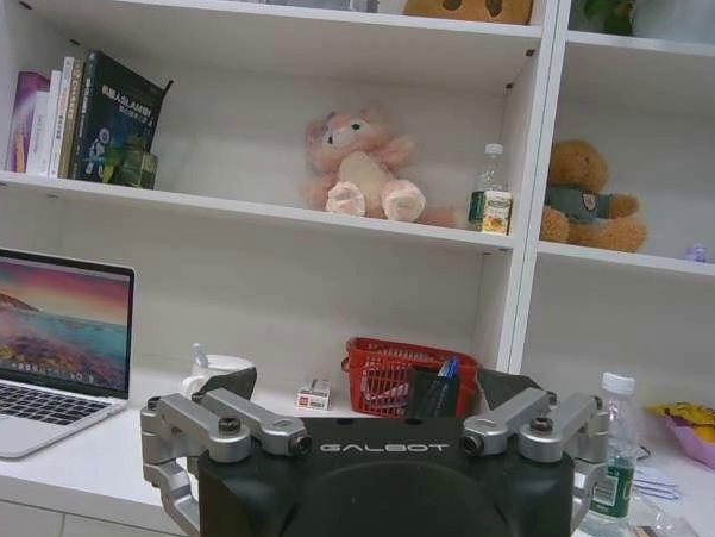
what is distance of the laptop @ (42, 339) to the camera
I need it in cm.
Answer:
~65.9 cm
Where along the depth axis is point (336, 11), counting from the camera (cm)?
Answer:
~69.7 cm
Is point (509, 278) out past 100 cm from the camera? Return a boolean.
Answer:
False
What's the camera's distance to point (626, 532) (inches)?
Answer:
~20.4 in
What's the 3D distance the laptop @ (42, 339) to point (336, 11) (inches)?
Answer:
~29.2 in
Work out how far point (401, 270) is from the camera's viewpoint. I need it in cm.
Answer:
~95.3 cm
